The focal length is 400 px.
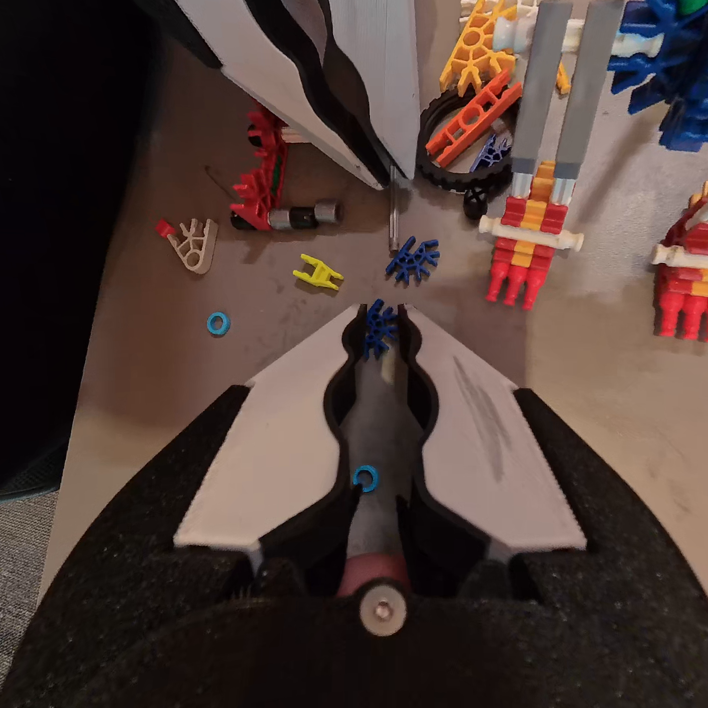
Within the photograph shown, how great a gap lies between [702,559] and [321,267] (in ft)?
0.526

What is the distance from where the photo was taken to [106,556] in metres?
0.064

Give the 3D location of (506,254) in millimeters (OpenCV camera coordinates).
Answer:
(53, -35, 135)

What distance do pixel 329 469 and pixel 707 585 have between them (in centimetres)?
12.6

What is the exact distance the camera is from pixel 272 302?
0.571 ft

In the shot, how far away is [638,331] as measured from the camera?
12.8 cm

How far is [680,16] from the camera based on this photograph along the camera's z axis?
69mm

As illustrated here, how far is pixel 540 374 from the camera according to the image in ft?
0.447

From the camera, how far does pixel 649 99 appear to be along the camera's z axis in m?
0.085

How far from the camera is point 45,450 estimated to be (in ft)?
0.747

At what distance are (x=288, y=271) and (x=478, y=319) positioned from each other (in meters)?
0.082

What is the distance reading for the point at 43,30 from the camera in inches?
6.45

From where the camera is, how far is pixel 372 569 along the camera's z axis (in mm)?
145

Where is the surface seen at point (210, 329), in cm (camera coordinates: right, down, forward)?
(-6.0, -1.1, 17.8)

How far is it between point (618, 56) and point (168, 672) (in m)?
0.128

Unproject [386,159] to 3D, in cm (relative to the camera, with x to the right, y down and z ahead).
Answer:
(1.4, -7.6, 15.6)

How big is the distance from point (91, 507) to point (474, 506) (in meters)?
0.186
